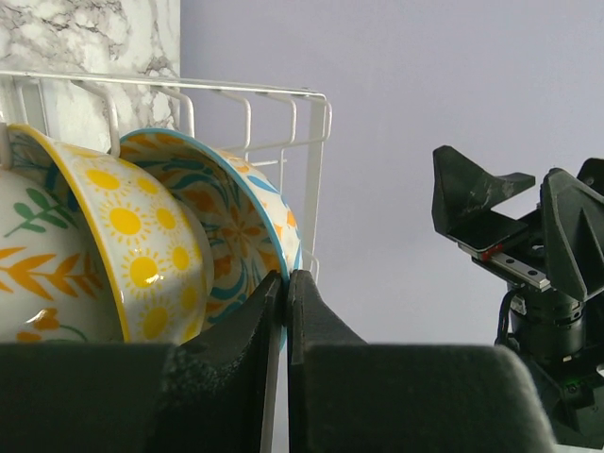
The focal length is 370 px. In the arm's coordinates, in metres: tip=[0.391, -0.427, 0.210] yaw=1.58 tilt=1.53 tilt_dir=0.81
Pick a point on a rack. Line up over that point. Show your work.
Rack: at (30, 106)
Where the gripper would land: (208, 272)
Gap right in the picture ≈ 0.084 m (as if seen from straight overhead; perspective puts the point's pixel left of the landing spot)
Gap up in the picture ≈ -0.106 m (as if seen from straight overhead; perspective puts the point's pixel above the landing spot)
Picture right, in the arm's axes = (cos(yaw), sin(yaw)) = (cos(1.58), sin(1.58)) = (-0.009, 1.000)
Picture up, in the arm's axes = (-sin(yaw), cos(yaw)) = (-1.000, -0.009)
Move = gap right × picture right + gap up × picture up = 0.084 × (-0.009, 1.000) + (-0.106) × (-1.000, -0.009) = (0.105, 0.085) m
Goal = tip + move = (0.391, -0.427) + (0.105, 0.085) = (0.496, -0.342) m
Length of the move = √(0.105² + 0.085²) = 0.135 m
Lined up before the move (within 0.02 m)? 0.135 ≥ 0.02, so no
